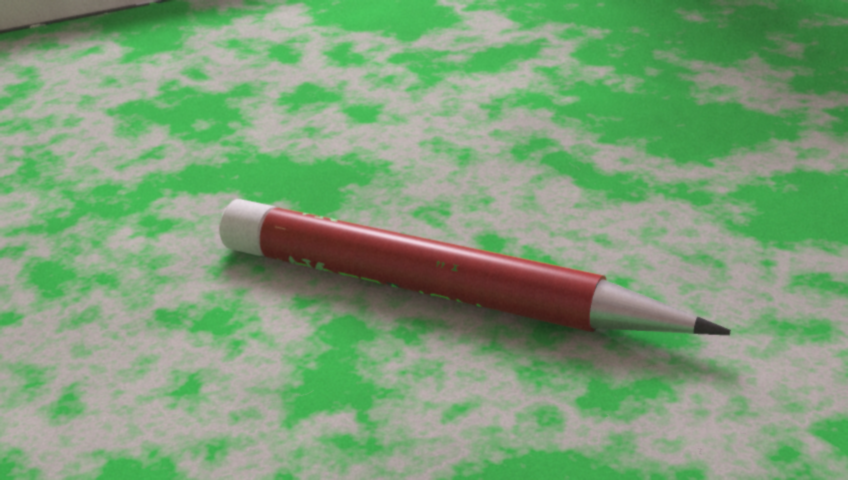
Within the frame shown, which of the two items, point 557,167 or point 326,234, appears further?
point 557,167

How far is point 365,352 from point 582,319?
5.1 cm

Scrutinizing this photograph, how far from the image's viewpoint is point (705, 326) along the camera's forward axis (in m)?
0.258

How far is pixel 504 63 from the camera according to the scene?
41.2 centimetres

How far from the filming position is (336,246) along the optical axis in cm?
29.0

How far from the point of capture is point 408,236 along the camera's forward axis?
287 mm

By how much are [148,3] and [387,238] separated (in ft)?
0.805

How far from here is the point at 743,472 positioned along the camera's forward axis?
0.751 feet

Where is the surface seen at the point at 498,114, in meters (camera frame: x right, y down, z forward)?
(0.024, -0.041, 0.376)

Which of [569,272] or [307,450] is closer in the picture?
[307,450]

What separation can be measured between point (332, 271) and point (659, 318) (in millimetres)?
85

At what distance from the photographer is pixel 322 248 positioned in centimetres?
29.1

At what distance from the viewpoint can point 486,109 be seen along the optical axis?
0.380m

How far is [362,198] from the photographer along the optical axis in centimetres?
33.3

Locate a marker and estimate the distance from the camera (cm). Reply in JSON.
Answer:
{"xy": [451, 271], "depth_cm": 27.7}

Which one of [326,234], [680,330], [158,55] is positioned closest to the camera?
[680,330]

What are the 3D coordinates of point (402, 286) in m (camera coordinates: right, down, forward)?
(-0.005, 0.012, 0.286)

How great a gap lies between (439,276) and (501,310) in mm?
17
